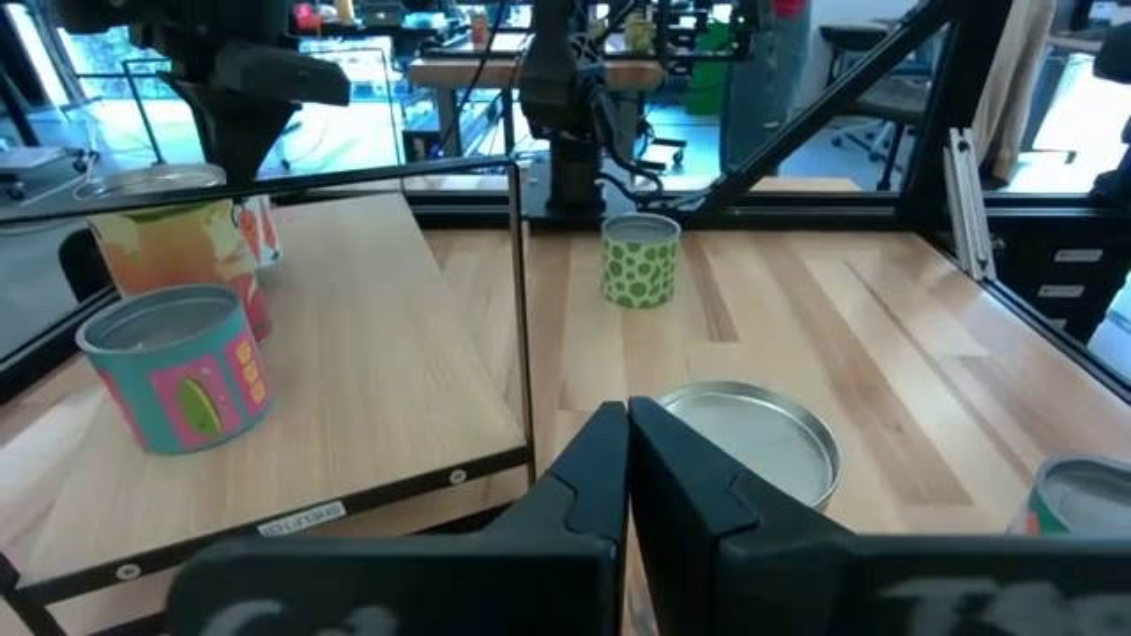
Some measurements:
| the green-dotted can at (x=638, y=235) grip opening (cm) | 5.7 |
| the green-dotted can at (x=638, y=235) depth (from camera) (cm) | 46.4 |
